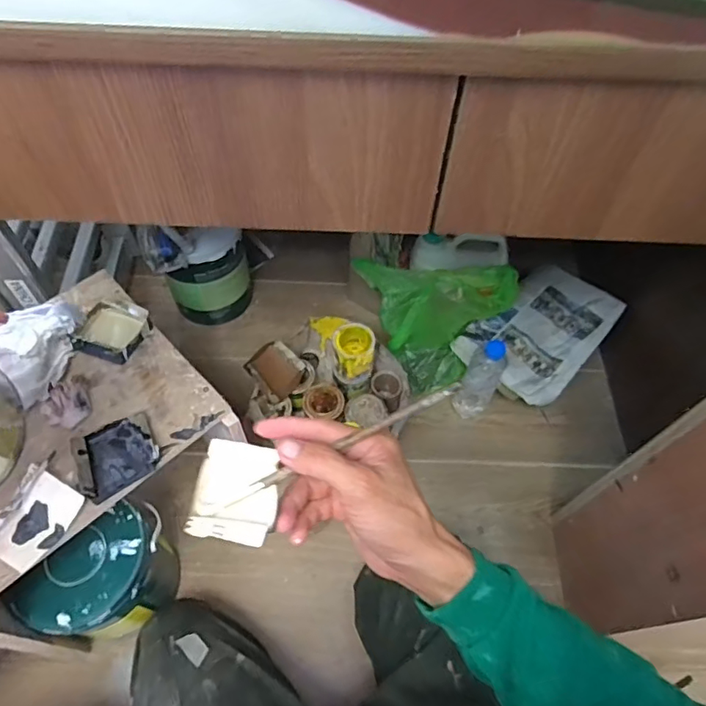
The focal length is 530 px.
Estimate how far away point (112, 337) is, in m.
0.684
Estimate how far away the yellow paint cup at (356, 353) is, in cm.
94.1
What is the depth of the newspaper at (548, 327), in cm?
98.8
